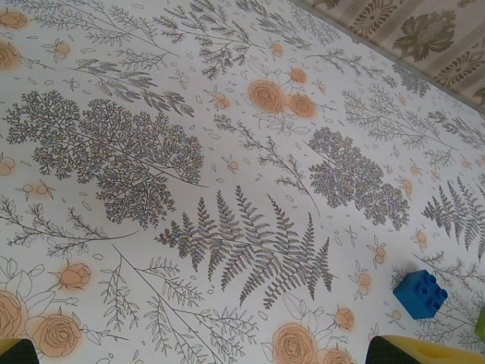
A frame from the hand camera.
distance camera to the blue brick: 0.316 m.
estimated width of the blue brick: 0.036 m.
